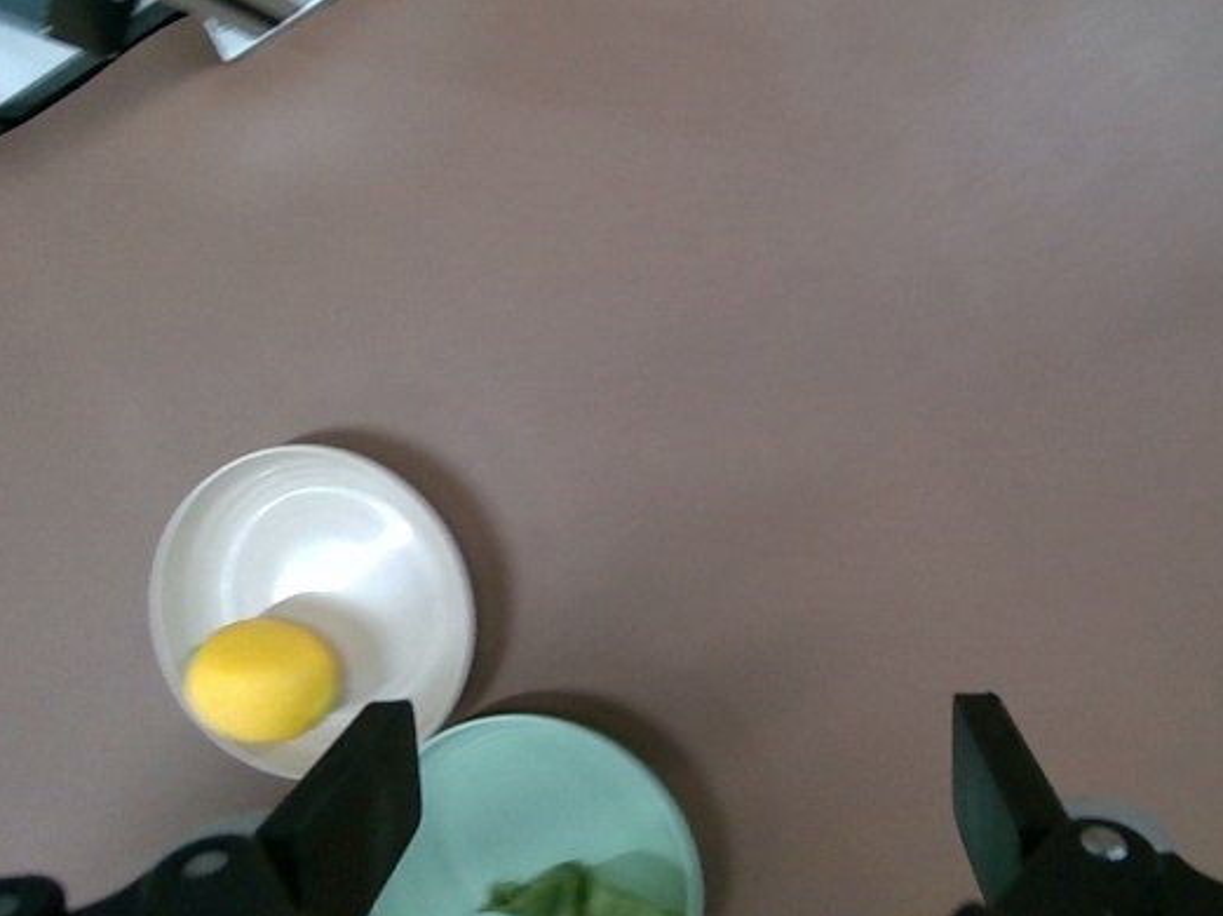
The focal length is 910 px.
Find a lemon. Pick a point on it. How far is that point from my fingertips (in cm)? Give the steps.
Where the fingertips would meet: pixel (689, 708), depth ≈ 16.4 cm
Lemon: pixel (264, 677), depth ≈ 47.7 cm
Forward = object depth − fingertip depth = 47.7 − 16.4 = 31.3 cm
Right of the fingertips ≈ -24.6 cm
Down from the fingertips ≈ 9.9 cm
Total distance = √(forward² + right² + down²) = √(31.3² + (-24.6)² + 9.9²) = 41.0 cm
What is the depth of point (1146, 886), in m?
0.10
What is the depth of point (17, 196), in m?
0.55
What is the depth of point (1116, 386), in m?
0.48
